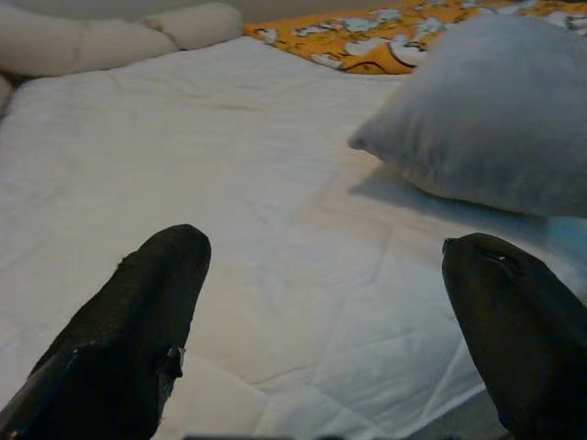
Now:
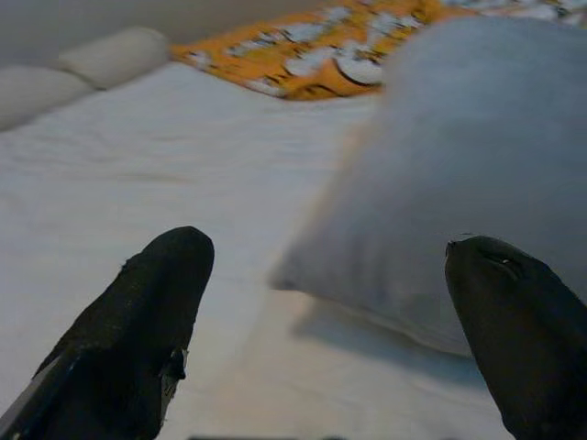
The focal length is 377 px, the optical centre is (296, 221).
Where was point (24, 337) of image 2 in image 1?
[160, 183]
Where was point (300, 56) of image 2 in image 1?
[357, 42]
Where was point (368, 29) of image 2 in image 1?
[417, 29]
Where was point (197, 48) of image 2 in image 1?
[268, 27]
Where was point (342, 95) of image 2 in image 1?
[391, 73]
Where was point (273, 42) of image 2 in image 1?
[334, 30]
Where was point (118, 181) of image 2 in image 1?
[210, 109]
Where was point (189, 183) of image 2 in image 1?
[268, 115]
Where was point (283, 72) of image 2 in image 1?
[343, 51]
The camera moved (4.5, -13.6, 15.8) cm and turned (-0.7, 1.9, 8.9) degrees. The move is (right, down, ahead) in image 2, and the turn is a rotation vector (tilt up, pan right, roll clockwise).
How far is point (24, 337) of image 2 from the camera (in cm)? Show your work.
Match in image 1: (160, 183)
Lens distortion: small
Corrected for the turn = (160, 183) rotated by (0.7, -1.9, -8.9) degrees = (141, 201)
Shift in y = 201 − 337 = -136 px
Pixels from centre = 201 − 221 = -20 px
Depth = (focal length × move down − pixels from centre × move ahead) ÷ shift = (377 × (-13.6) − (-20) × 15.8) ÷ (-136) = (-5127.2 − (-316)) ÷ (-136) = -4811.2 ÷ (-136) = 35.4 cm
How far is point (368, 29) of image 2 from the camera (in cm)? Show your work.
Match in image 1: (417, 29)
Lens distortion: small
Corrected for the turn = (417, 29) rotated by (0.7, -1.9, -8.9) degrees = (373, 9)
Shift in y = 9 − 29 = -20 px
Pixels from centre = 9 − 221 = -212 px
Depth = (focal length × move down − pixels from centre × move ahead) ÷ shift = (377 × (-13.6) − (-212) × 15.8) ÷ (-20) = (-5127.2 − (-3349.6)) ÷ (-20) = -1777.6 ÷ (-20) = 88.9 cm
